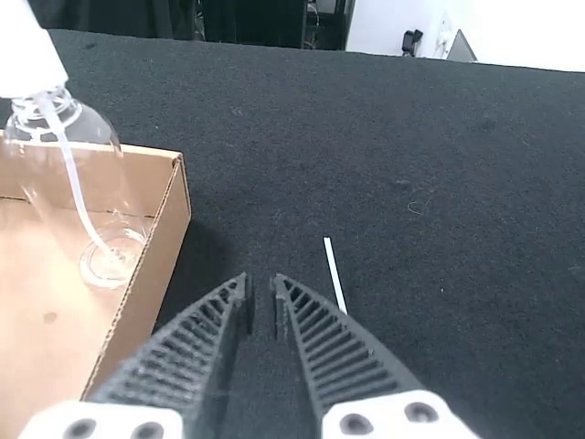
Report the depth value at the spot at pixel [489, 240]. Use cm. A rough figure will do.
28 centimeters

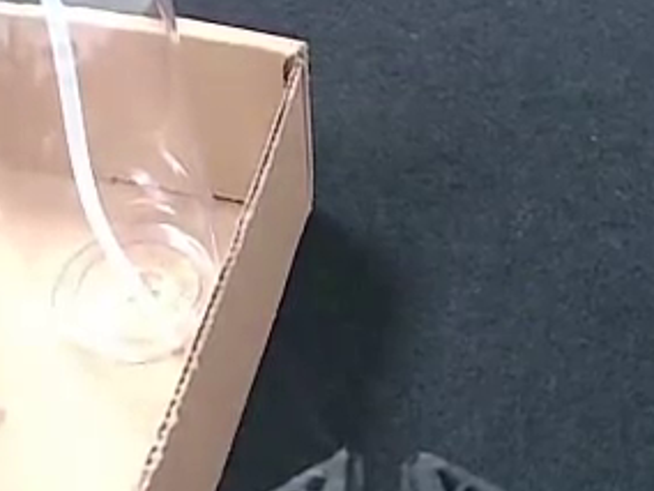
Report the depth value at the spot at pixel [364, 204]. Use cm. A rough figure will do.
30 centimeters

